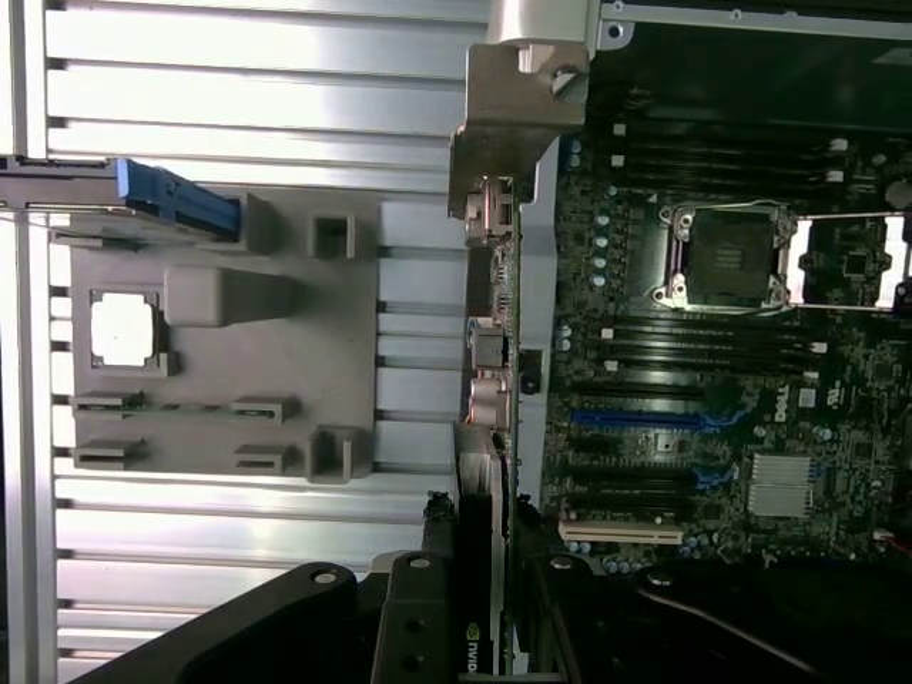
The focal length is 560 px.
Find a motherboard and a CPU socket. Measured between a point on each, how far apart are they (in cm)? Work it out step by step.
Motherboard: pixel (730, 385), depth ≈ 39.7 cm
CPU socket: pixel (727, 267), depth ≈ 38.7 cm
Difference across the image ≈ 8.3 cm
Depth difference = 39.7 - 38.7 = 1.0 cm
Distance = √(difference across the image² + depth difference²) = √(8.3² + 1.0²) = 8.4 cm
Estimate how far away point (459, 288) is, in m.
0.409
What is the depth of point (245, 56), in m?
0.391
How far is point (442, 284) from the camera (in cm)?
40.9
